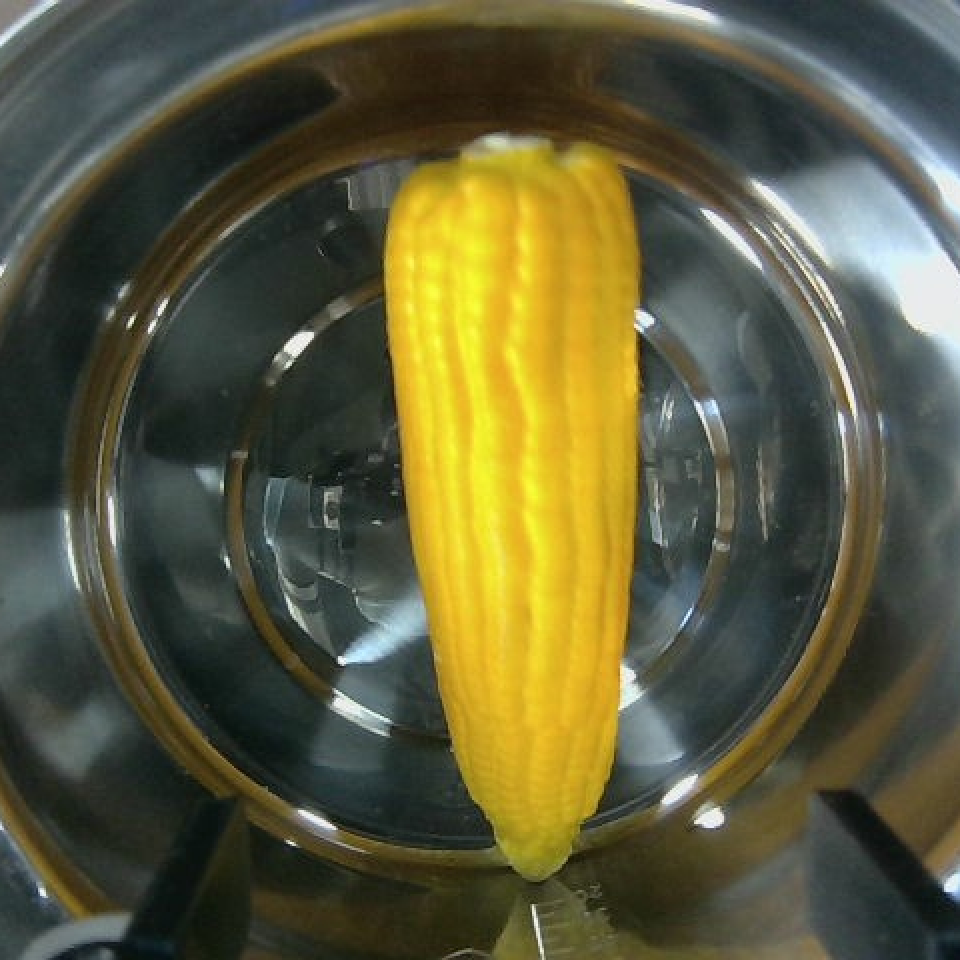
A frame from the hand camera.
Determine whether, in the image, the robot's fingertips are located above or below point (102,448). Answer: below
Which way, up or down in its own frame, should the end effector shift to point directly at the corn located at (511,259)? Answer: up
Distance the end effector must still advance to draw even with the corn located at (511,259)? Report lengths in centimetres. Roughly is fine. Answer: 2
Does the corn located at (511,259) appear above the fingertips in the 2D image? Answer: yes
